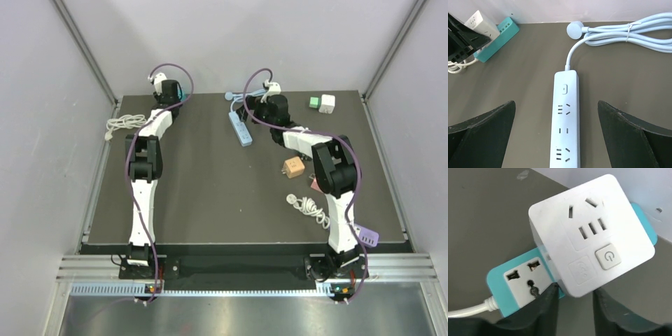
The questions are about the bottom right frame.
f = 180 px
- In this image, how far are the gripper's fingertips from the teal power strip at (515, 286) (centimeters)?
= 5.1
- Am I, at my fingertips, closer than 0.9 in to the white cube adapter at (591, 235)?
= No
